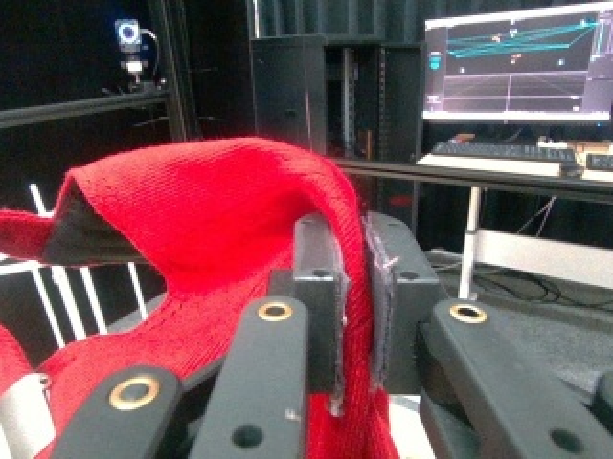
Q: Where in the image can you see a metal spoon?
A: not in this picture
